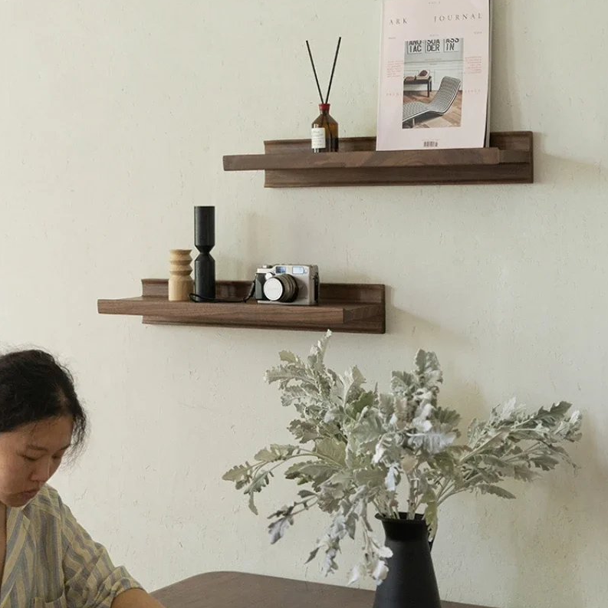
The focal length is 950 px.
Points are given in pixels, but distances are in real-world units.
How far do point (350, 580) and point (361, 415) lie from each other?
0.97 feet

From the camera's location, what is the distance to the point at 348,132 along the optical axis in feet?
6.77

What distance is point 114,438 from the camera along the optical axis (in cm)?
237

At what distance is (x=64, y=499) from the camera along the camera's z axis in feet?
8.08

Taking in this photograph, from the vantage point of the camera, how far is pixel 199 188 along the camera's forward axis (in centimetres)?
222

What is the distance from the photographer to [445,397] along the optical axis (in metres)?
2.03

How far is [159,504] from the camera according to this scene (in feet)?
7.62

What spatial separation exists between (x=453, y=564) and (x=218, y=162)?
1.04 m

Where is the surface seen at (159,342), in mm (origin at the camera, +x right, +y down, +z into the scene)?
(-351, 93, 2305)

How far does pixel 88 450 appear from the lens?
7.89 feet

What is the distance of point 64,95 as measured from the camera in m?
2.36

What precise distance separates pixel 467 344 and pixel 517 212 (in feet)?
0.96

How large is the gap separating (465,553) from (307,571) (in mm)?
369

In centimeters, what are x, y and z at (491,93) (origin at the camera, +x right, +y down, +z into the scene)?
(38, -43, 194)

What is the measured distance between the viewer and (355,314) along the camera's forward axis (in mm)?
1953

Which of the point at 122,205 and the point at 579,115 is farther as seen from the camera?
the point at 122,205

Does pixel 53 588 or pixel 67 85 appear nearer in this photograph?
pixel 53 588

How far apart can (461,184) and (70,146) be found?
1.00m

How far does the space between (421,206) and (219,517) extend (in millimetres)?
873

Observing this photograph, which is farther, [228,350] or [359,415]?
[228,350]

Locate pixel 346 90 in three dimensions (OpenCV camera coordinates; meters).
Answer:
(0.09, -0.46, 2.06)
